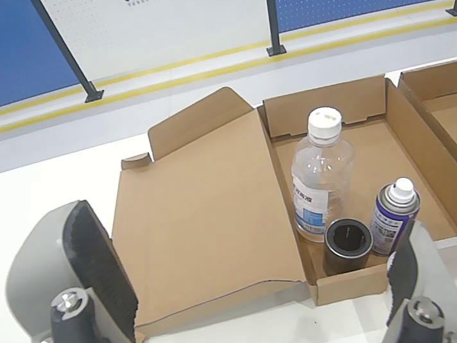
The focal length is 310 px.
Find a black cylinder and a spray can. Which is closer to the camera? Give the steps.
Black cylinder: at (348, 245), depth: about 34.4 cm
Spray can: at (395, 213), depth: about 31.2 cm
Comparison: 31.2 < 34.4
Answer: spray can
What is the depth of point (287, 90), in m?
1.989
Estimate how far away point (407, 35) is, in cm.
216.4
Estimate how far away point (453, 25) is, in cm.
214.9
